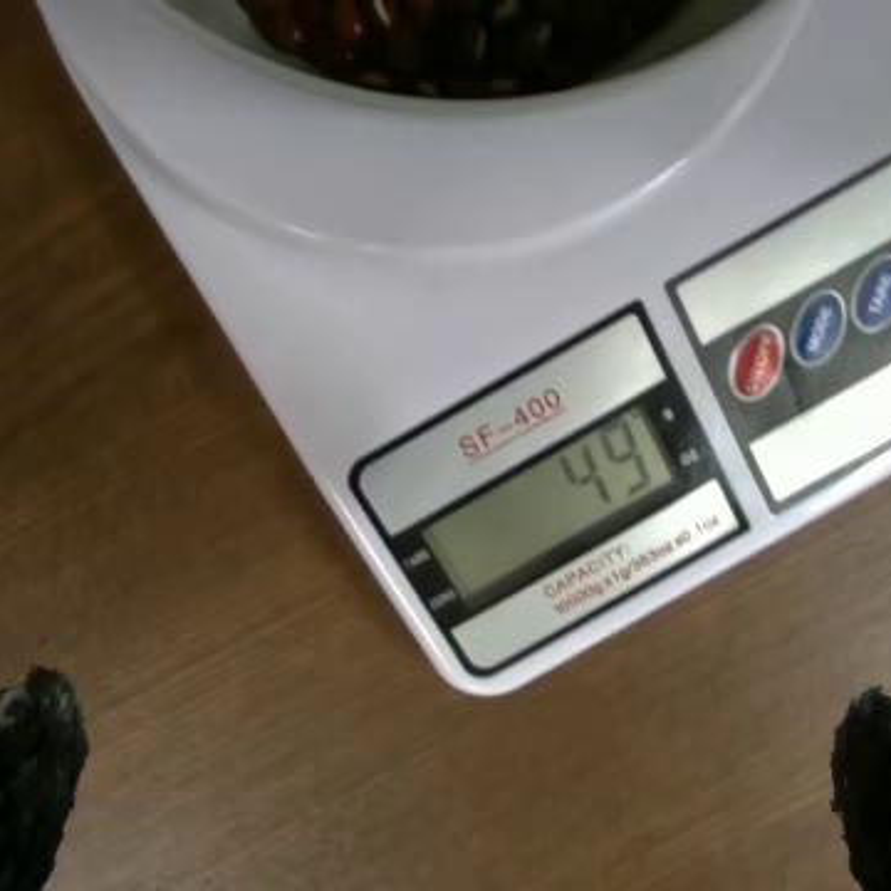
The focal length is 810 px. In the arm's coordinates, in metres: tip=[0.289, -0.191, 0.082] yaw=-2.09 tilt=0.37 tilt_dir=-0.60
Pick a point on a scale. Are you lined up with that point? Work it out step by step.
Scale: pixel (624, 308)
Going straight down, the gripper lands at: (457, 579)
Offset right in the picture ≈ 0.033 m
Offset up in the picture ≈ 0.056 m
Picture right, in the arm's axes = (cos(yaw), sin(yaw)) = (cos(-2.09), sin(-2.09)) = (-0.496, -0.868)
Picture up, in the arm's axes = (-sin(yaw), cos(yaw)) = (0.868, -0.496)
Move = offset right × picture right + offset up × picture up = 0.033 × (-0.496, -0.868) + 0.056 × (0.868, -0.496) = (0.032, -0.056) m
Goal = tip + move = (0.289, -0.191) + (0.032, -0.056) = (0.321, -0.247) m
Length of the move = √(0.032² + (-0.056)²) = 0.064 m
Lined up (within 0.02 m)? 0.064 ≥ 0.02, so no
